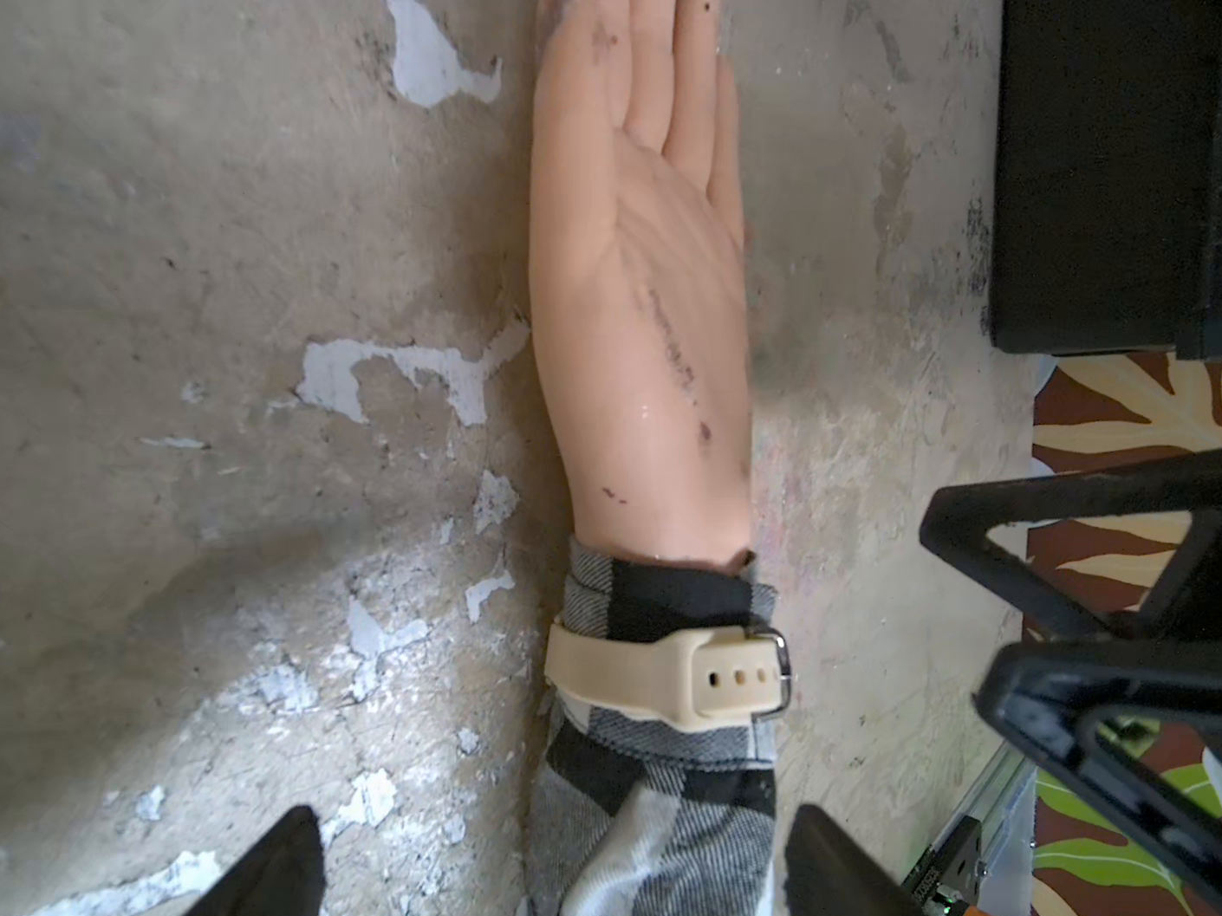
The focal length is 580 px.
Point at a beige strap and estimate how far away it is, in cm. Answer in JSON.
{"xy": [698, 680], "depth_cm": 12.6}
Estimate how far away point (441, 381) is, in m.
0.143
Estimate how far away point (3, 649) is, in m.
0.097
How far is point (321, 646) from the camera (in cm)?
13.0
